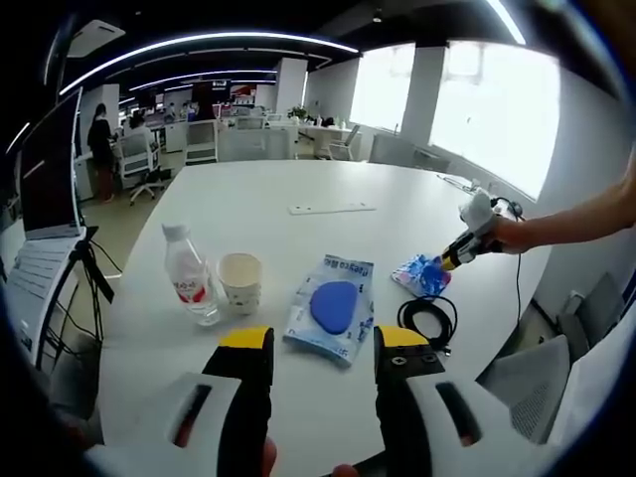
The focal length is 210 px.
farther object (the spot at (254, 99) | the spot at (365, 131)) ... the spot at (254, 99)
lens-to-spot at (376, 96) distance ... 3.5 m
nearer the camera, the spot at (339, 127) or the spot at (424, 264) ... the spot at (424, 264)
the spot at (391, 374) vs the spot at (319, 247) closest ... the spot at (391, 374)
true distance the spot at (424, 264) to the spot at (376, 96) ... 4.3 m
3D dist the spot at (365, 131) to the spot at (391, 374) ... 4.5 m
